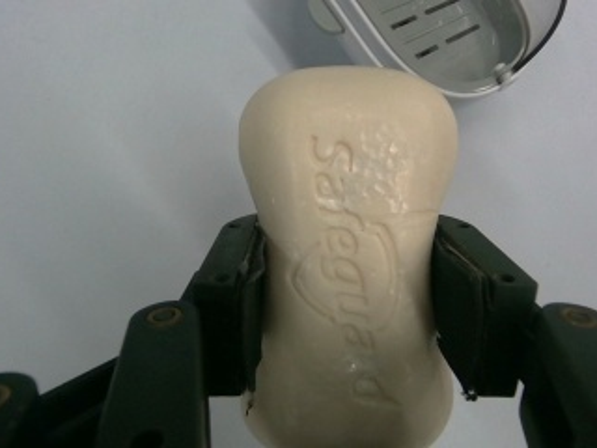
Question: What distance is the cream soap bar at [346, 252] from the camera at?
Answer: That's 3.1 inches.

Question: In this picture, how far from the camera is the surface at [495, 137]?
Answer: The surface at [495, 137] sits about 8.4 inches away.

Question: How far does the camera sit from the soap dish at [448, 43]?
Answer: Maybe 7.1 inches.

Question: Quick one: depth of the surface at [239, 196]?
Answer: Its depth is about 7.8 inches.

Question: How much more remote from the camera is the surface at [6, 75] than the surface at [323, 226]?
Answer: 4.5 inches, approximately.

